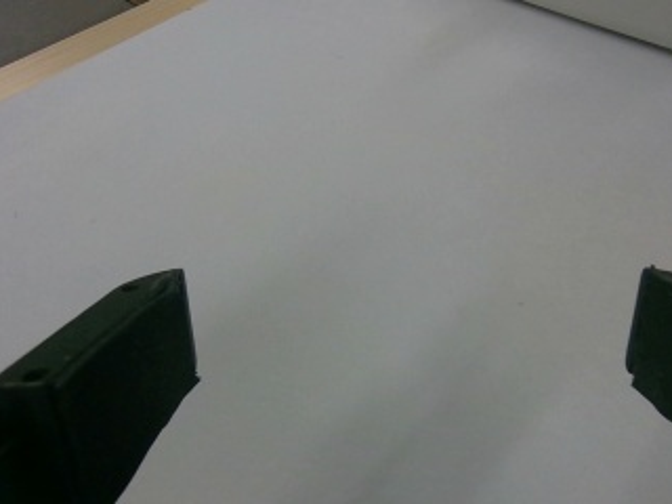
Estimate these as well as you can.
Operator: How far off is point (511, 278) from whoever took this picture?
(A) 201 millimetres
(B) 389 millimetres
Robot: (A)
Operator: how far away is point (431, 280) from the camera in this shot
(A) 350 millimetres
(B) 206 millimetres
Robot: (B)
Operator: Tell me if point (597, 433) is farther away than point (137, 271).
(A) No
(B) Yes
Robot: (A)
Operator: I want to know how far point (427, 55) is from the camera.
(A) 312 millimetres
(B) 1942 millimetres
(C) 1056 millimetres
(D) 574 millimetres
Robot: (A)
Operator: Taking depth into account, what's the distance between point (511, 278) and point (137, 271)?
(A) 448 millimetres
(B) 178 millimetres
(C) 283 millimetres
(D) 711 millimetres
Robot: (B)
